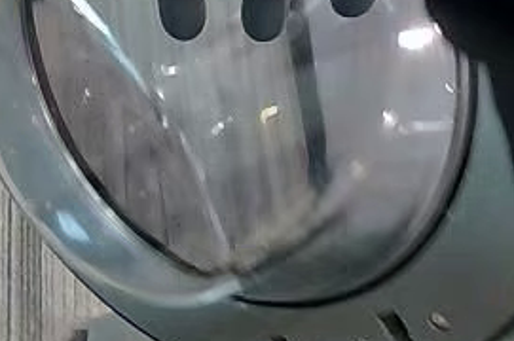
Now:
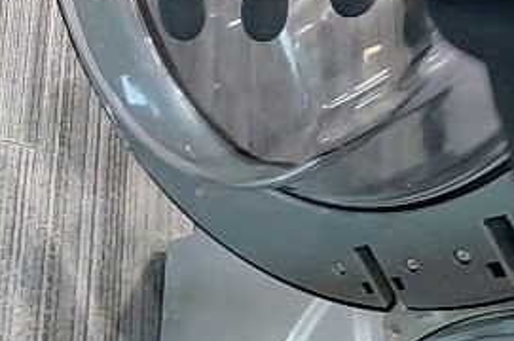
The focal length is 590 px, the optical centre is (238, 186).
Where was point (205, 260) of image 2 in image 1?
[127, 337]
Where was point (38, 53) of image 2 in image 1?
out of view
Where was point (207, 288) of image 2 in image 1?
out of view
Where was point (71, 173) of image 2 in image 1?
out of view
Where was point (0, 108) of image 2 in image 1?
out of view
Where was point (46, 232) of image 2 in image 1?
out of view
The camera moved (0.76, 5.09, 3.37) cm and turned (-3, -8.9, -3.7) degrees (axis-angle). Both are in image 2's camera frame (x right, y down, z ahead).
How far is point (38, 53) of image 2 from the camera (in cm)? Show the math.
Same point in image 1: out of view, so can't triangulate
Estimated depth ≈ 73.6 cm
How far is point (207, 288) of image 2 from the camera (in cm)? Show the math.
Same point in image 1: out of view, so can't triangulate
Estimated depth ≈ 60.9 cm
